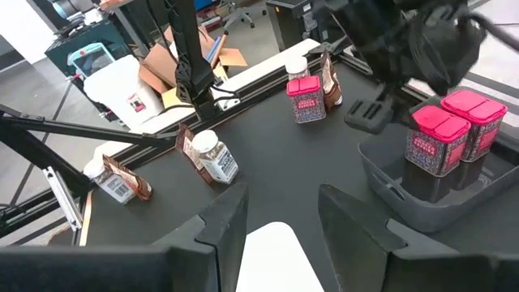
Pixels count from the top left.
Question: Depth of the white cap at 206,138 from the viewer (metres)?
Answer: 0.461

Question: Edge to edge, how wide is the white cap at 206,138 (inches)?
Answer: 1.8

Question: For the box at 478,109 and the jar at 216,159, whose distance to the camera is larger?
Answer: jar

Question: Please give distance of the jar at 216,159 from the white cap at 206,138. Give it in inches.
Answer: 1.6

